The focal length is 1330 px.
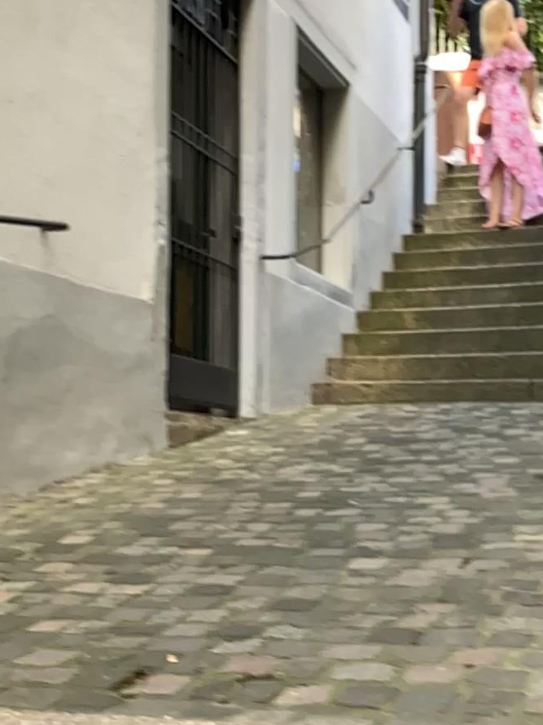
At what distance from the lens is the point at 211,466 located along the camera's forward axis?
4.64 metres

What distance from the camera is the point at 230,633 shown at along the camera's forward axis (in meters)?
2.37

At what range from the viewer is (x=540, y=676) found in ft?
6.48

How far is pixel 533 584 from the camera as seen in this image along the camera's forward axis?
2.62 meters

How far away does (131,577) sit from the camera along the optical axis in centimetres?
291

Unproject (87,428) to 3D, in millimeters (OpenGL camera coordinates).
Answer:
(-642, -236, -4743)

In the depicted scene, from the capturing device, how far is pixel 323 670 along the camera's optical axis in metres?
2.09

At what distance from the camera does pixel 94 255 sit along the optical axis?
4786mm

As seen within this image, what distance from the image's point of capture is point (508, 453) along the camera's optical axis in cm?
457

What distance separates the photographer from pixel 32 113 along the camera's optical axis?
4421 millimetres
